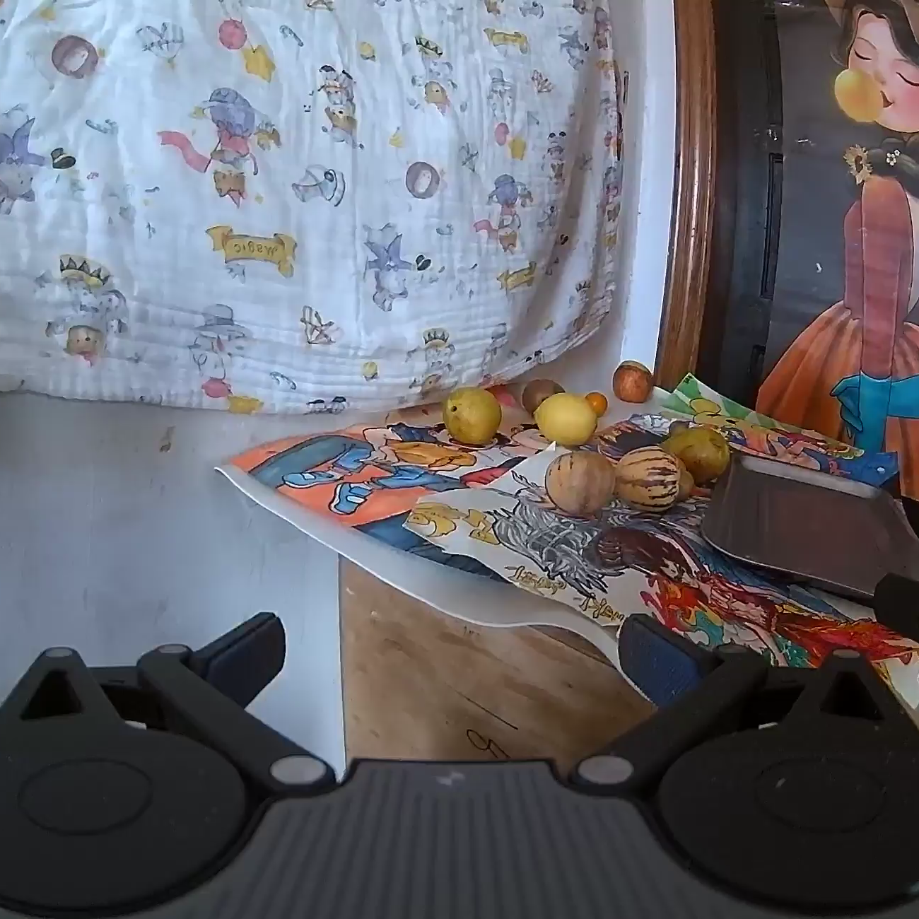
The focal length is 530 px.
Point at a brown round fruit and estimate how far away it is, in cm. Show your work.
Pixel: (579, 480)
Edge pixels: (545, 483), (614, 483)
Size in pixels = 614 - 545 = 69 px
Real size ~ 4.7 cm
Distance from the camera = focal length * real size / size in pixels = 530 * 4.7 / 69 = 36.1 cm
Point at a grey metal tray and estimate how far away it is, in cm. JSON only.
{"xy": [838, 534], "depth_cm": 36.1}
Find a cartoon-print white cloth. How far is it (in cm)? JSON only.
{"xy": [296, 206], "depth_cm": 33.0}
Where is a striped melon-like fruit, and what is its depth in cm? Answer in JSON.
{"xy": [650, 476], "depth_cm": 35.5}
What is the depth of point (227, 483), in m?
0.391
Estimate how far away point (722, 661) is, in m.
0.088
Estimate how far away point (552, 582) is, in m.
0.243
